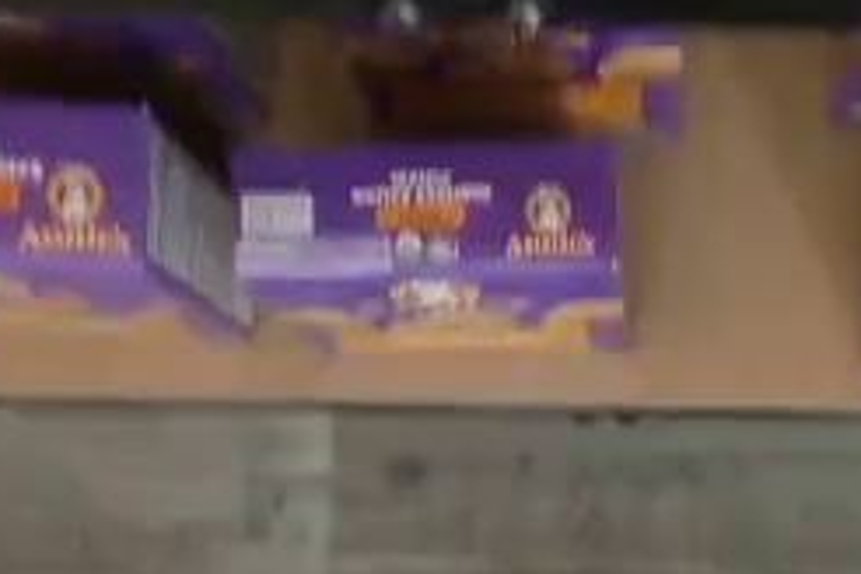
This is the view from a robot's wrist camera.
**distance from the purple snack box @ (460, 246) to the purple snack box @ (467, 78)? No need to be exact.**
~6 in

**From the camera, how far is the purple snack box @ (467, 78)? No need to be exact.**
~34 in

